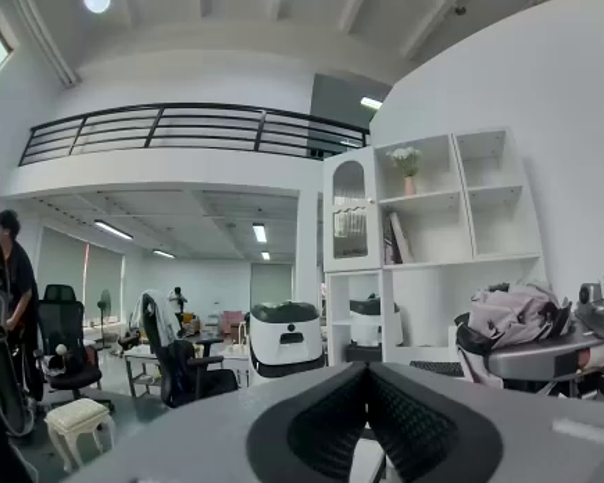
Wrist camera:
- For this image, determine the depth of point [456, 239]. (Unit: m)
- ~0.89 m
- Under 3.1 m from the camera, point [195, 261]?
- no
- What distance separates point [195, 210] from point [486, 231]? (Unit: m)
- ~3.91 m
